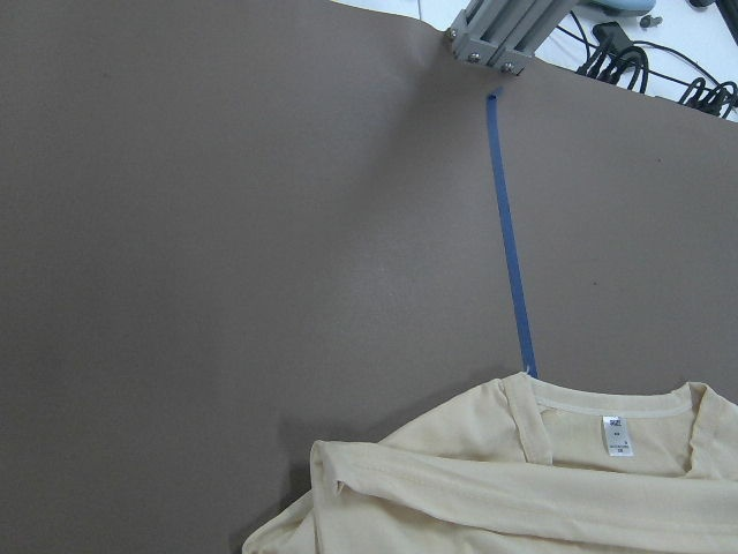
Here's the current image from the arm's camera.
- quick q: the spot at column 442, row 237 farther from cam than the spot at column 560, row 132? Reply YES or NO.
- NO.
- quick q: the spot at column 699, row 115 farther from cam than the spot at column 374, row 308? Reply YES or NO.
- YES.
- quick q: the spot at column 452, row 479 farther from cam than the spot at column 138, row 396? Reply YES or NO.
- YES.
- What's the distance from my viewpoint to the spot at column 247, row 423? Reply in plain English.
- Roughly 27.9 cm from the viewpoint.
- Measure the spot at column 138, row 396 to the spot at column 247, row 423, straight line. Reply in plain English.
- My estimate is 5.5 cm.
